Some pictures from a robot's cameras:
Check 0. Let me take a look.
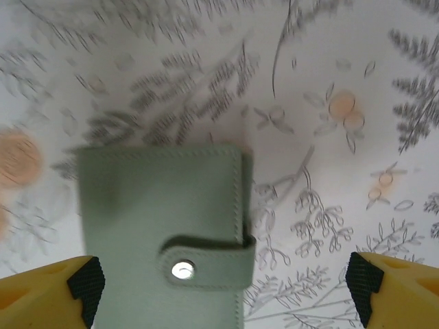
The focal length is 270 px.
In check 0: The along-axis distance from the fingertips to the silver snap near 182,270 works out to 0.8 in.
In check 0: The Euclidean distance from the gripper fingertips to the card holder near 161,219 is 1.7 in.
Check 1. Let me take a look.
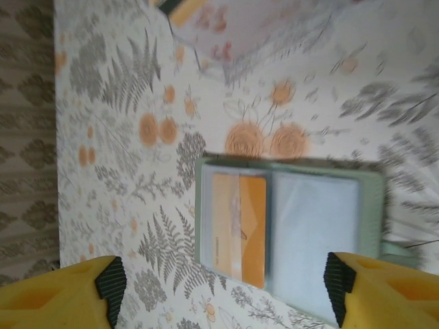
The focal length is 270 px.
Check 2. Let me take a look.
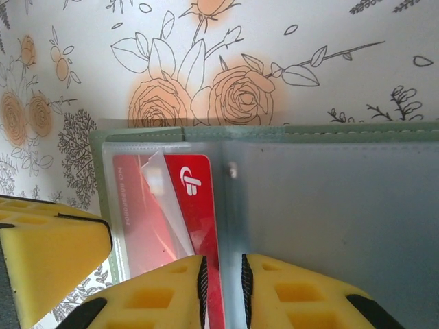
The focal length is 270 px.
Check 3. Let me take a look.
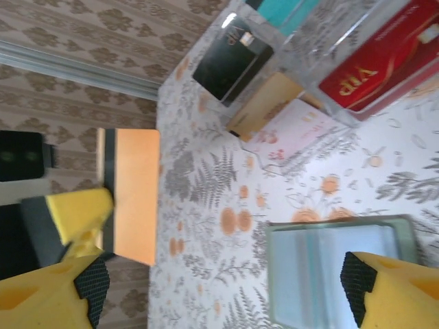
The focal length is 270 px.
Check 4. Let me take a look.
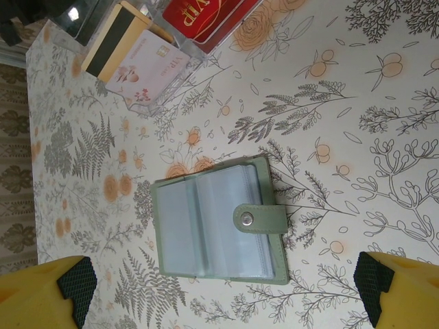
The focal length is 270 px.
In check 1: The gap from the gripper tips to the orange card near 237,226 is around 4.9 in.
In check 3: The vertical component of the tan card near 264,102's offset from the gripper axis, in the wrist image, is 0.6 in up.
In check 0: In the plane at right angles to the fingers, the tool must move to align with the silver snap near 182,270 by 0.7 in to the left and 1.0 in down.
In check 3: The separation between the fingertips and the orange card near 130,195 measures 4.0 in.
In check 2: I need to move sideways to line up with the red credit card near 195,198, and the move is 0.4 in to the left.
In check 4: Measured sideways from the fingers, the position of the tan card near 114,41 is 4.0 in to the left.
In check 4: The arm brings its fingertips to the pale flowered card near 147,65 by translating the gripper 2.8 in to the left, 1.9 in up and 8.3 in forward.
